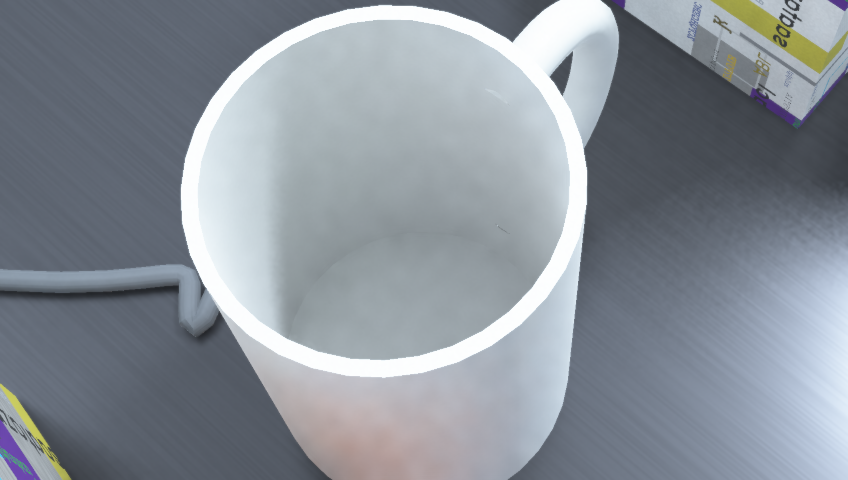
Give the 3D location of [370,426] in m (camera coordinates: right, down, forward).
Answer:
(-0.010, 0.036, 0.273)

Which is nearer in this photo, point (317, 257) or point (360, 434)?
point (360, 434)

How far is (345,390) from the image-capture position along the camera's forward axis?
25.2 centimetres

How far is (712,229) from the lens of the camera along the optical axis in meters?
0.36

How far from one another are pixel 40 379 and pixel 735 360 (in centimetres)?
17.4

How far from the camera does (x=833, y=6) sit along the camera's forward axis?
1.049ft

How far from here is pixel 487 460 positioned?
0.31 metres

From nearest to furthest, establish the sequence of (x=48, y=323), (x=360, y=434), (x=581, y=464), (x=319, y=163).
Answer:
(x=360, y=434) → (x=319, y=163) → (x=581, y=464) → (x=48, y=323)

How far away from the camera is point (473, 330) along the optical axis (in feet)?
1.16

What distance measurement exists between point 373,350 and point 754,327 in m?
0.10

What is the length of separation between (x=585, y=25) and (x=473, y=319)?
95 millimetres

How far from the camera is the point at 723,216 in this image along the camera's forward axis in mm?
365

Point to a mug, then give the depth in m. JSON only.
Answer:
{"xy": [404, 231], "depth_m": 0.363}

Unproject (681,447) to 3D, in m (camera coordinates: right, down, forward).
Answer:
(0.062, 0.050, 0.343)

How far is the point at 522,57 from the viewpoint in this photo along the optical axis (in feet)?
0.86

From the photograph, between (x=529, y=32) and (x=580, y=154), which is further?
(x=529, y=32)

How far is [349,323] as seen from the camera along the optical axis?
356 mm

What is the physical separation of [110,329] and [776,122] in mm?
181
